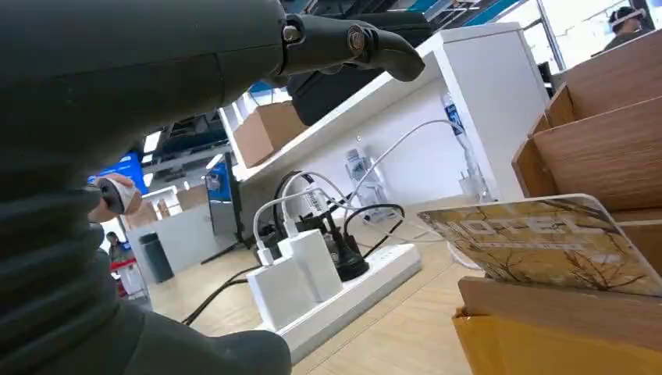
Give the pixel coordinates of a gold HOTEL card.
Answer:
(546, 243)

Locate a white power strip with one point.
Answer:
[344, 290]

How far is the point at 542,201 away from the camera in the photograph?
0.271 ft

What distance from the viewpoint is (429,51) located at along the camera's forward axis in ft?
1.397
